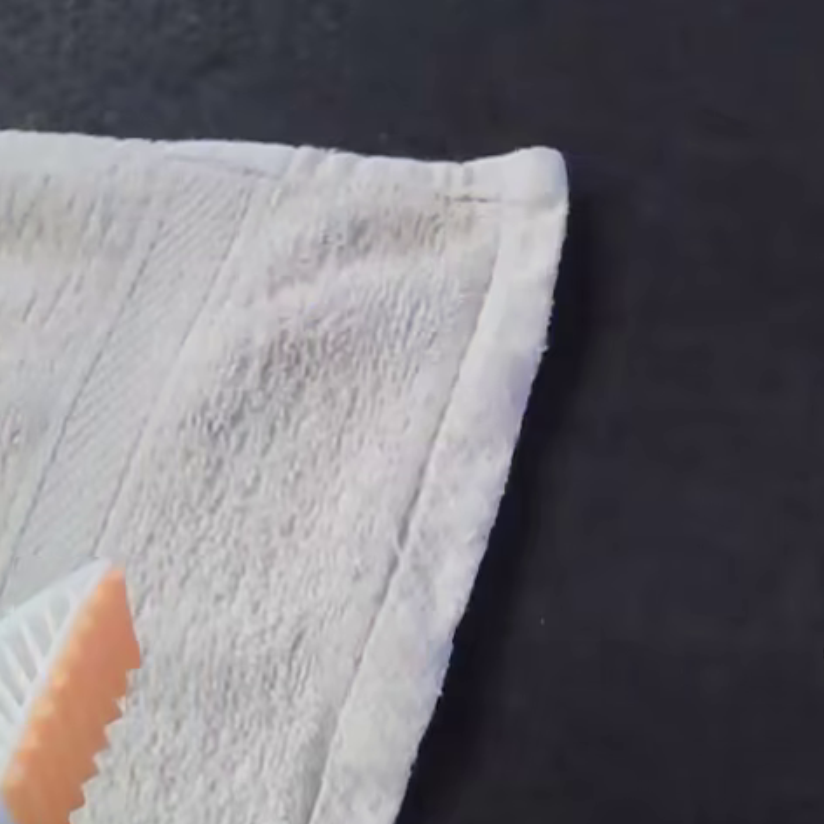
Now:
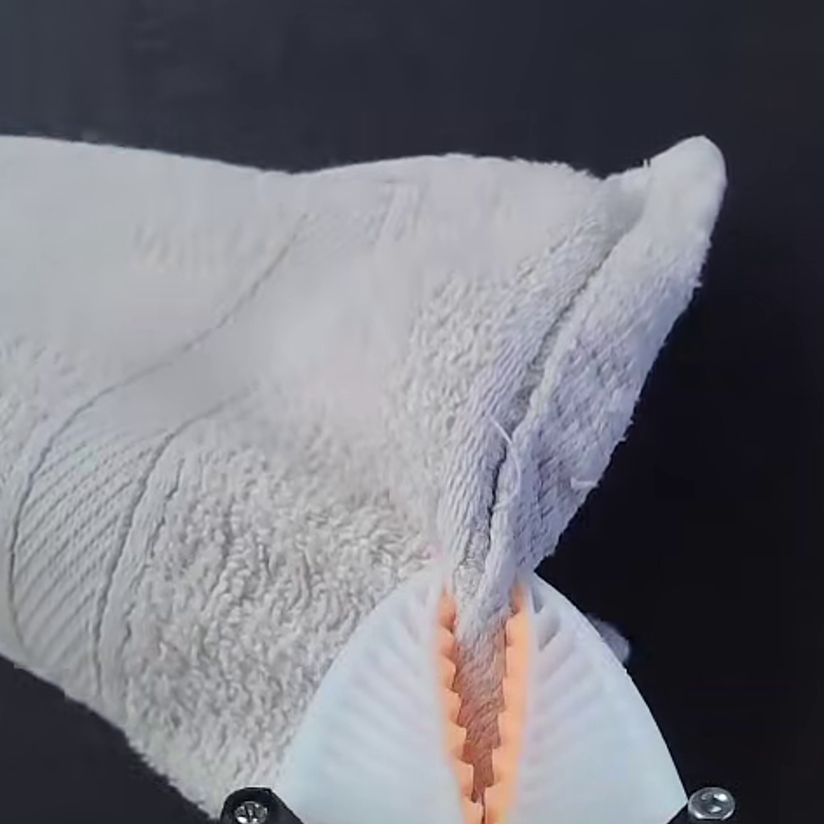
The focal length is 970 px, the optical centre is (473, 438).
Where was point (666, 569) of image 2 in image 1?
out of view
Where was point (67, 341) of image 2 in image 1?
out of view
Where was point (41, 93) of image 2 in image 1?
out of view
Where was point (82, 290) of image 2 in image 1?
out of view
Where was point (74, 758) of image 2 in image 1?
out of view
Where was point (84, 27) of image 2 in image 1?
out of view
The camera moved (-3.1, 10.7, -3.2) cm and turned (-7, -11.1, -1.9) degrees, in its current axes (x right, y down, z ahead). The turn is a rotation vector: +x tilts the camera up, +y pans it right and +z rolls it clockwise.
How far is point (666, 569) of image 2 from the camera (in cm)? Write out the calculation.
In image 1: out of view, so can't triangulate
Estimated depth ~ 16.8 cm
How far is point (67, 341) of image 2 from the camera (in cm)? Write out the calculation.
In image 1: out of view, so can't triangulate
Estimated depth ~ 19.0 cm
